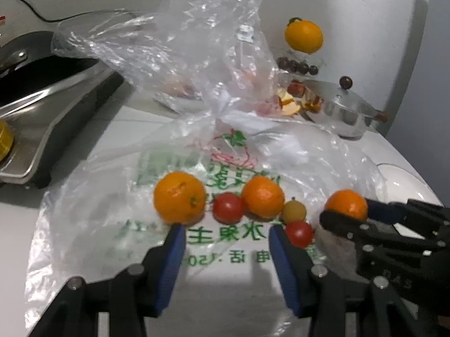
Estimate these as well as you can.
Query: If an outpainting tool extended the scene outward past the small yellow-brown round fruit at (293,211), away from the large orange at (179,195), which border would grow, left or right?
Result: Right.
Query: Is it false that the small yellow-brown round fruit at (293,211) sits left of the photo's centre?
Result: Yes.
